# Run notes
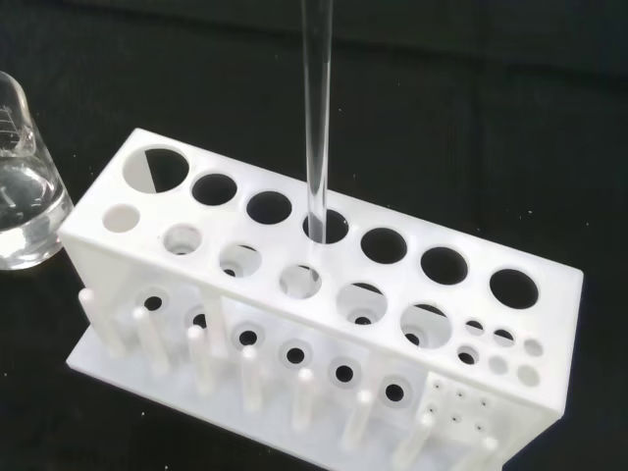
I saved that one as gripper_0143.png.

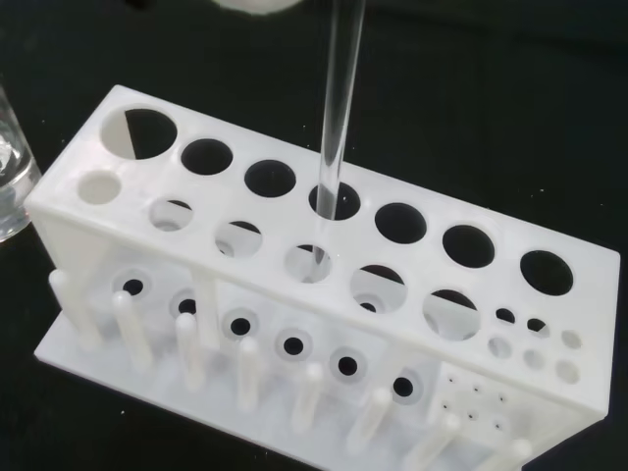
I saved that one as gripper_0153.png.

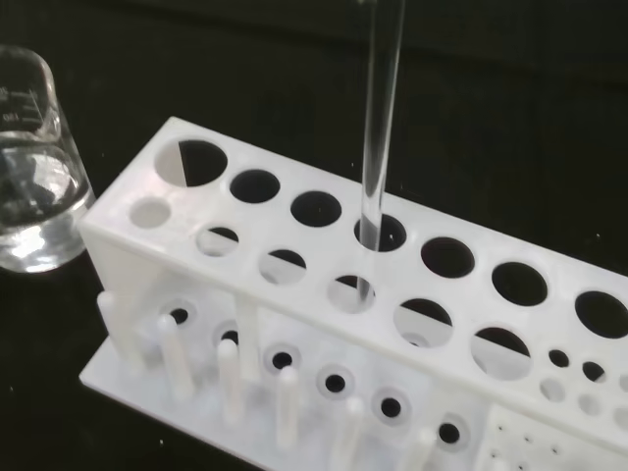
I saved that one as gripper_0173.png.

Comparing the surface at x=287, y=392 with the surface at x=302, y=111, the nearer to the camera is the surface at x=287, y=392.
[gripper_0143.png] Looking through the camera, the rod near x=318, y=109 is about 193 millimeters away.
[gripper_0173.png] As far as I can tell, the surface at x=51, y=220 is 307 millimeters from the camera.
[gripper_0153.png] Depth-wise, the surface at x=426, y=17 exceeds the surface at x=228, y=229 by 126 millimeters.
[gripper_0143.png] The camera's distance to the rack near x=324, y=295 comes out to 256 millimeters.
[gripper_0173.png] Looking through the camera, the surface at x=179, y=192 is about 248 millimeters away.
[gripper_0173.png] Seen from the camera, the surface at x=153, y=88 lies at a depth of 419 millimeters.
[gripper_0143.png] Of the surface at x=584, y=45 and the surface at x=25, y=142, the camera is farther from the surface at x=584, y=45.
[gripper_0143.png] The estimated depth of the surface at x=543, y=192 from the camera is 409 millimeters.
